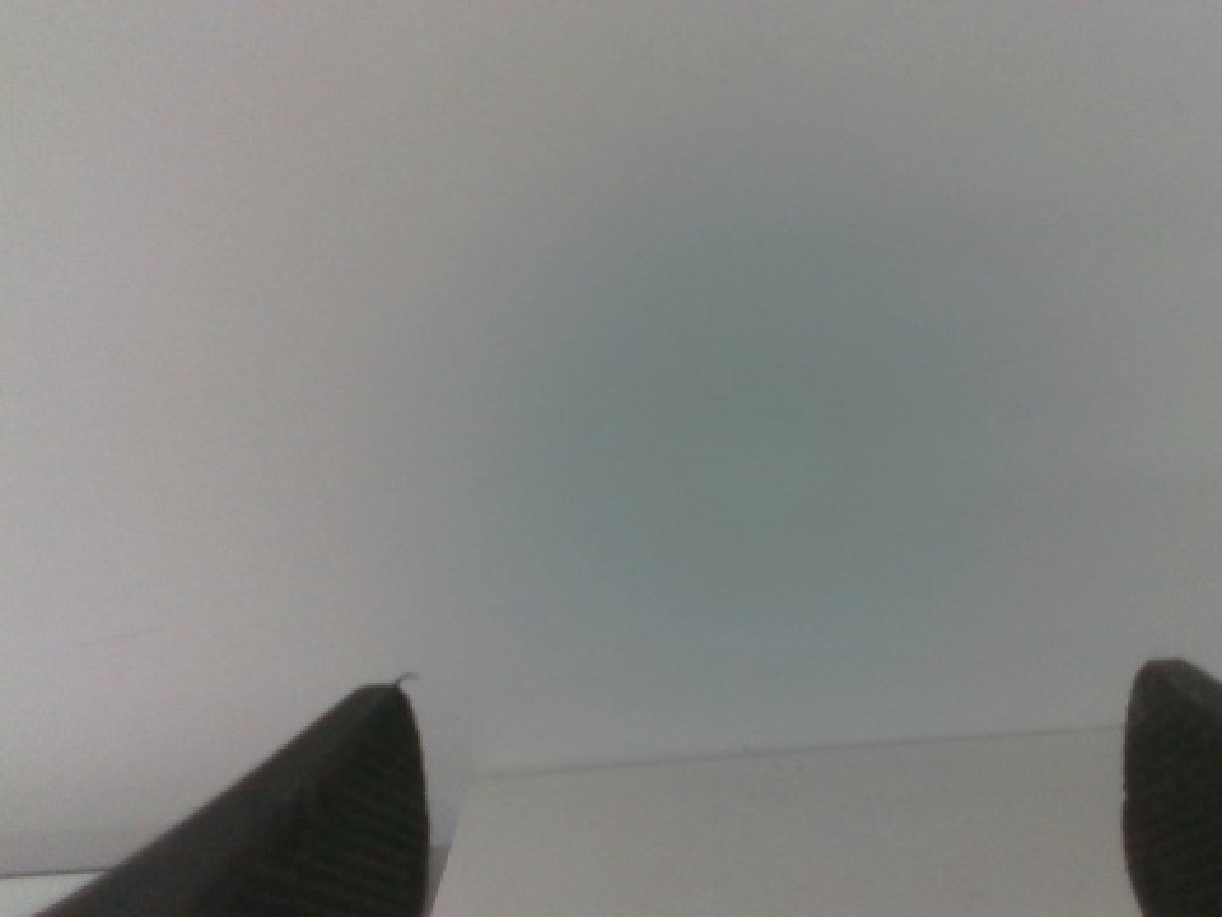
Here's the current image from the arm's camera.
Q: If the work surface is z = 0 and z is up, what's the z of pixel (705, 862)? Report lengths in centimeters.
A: 0.0
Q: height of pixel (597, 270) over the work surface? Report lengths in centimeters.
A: 31.4
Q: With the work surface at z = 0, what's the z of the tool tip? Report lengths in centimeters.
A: 40.9
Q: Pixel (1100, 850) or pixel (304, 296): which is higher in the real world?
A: pixel (304, 296)
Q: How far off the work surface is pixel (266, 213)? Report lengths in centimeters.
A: 35.8
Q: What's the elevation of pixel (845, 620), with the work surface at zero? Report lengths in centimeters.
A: 8.9
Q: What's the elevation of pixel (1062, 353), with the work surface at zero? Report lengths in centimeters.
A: 24.4
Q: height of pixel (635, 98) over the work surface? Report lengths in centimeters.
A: 39.5
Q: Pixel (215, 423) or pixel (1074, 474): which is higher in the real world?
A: pixel (215, 423)
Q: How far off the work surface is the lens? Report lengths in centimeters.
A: 49.2
